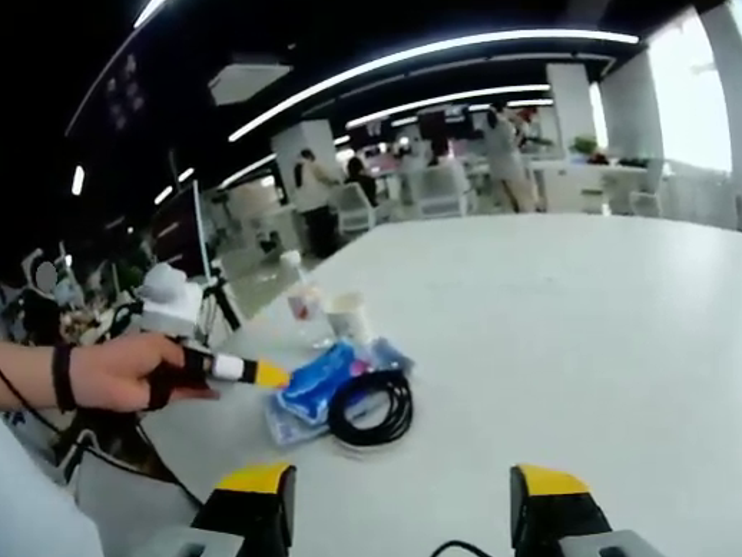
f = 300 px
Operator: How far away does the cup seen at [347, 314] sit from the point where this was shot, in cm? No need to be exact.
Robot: 45 centimeters
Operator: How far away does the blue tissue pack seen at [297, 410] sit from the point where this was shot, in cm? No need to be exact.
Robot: 37 centimeters
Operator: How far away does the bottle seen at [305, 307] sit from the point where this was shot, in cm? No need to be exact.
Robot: 49 centimeters
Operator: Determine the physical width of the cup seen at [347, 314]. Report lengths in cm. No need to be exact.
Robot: 6 centimeters
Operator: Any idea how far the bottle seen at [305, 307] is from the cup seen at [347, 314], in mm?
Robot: 85 millimeters
